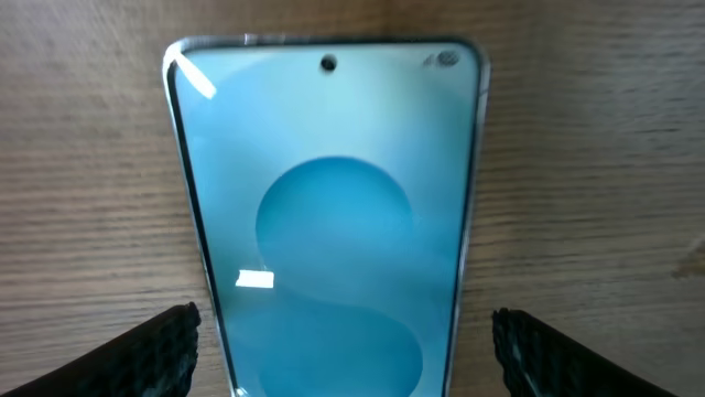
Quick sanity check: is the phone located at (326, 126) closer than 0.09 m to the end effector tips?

Yes.

